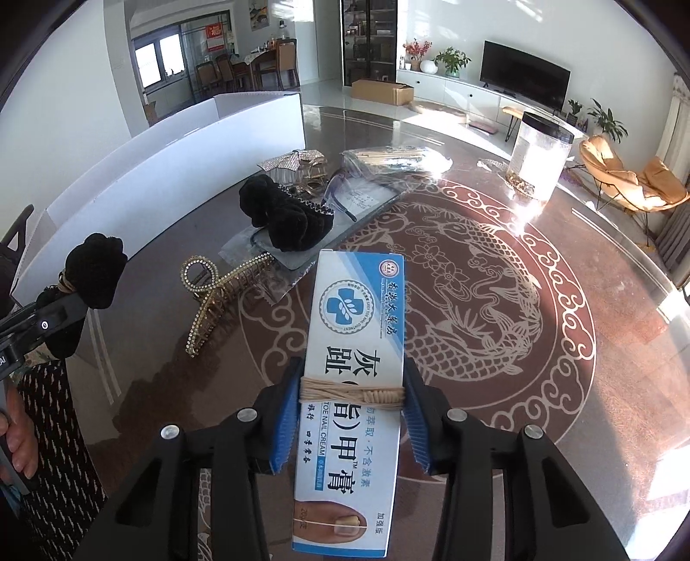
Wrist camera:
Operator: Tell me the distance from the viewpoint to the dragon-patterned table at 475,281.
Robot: around 0.220 m
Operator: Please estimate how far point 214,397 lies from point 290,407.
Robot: around 0.116 m
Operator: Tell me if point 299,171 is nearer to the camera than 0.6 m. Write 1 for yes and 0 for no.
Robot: 1
